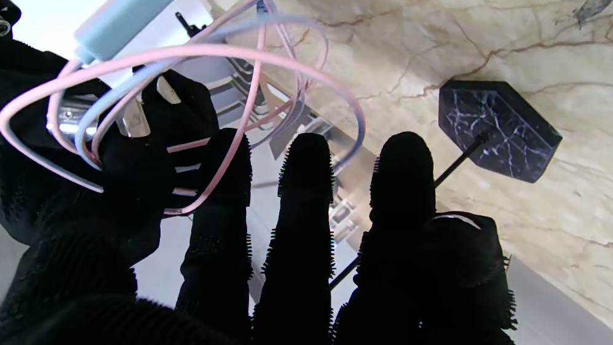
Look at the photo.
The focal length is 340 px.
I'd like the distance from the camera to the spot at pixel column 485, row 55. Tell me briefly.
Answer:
The range from the camera to the spot at pixel column 485, row 55 is 225 millimeters.
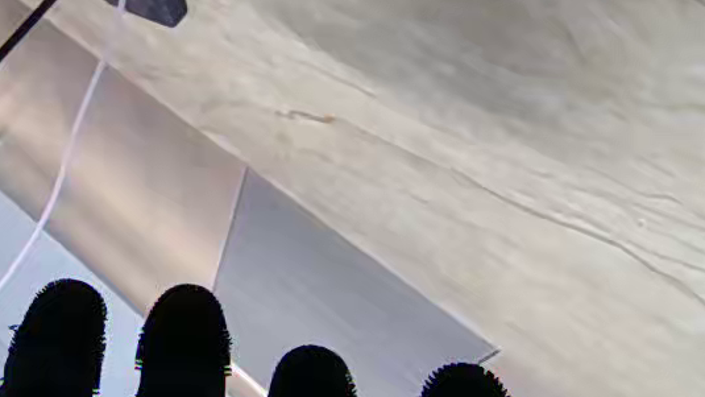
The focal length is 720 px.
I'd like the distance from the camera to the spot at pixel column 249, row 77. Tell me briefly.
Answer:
The range from the camera to the spot at pixel column 249, row 77 is 355 millimeters.
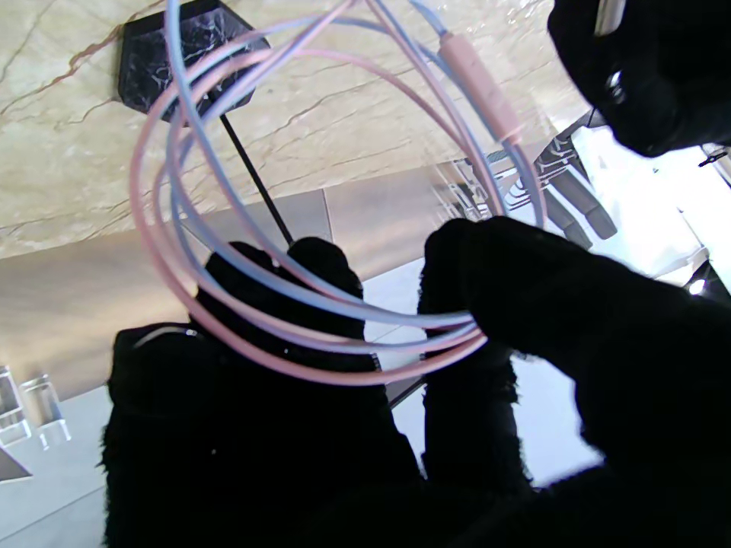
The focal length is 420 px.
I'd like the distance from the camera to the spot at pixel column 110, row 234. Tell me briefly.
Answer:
The range from the camera to the spot at pixel column 110, row 234 is 408 millimeters.
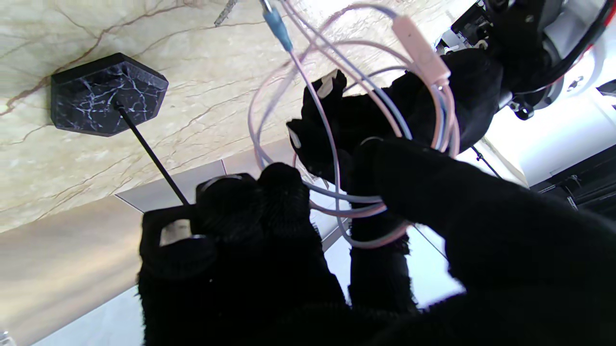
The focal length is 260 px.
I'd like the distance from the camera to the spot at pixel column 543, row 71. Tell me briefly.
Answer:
The range from the camera to the spot at pixel column 543, row 71 is 165 millimeters.
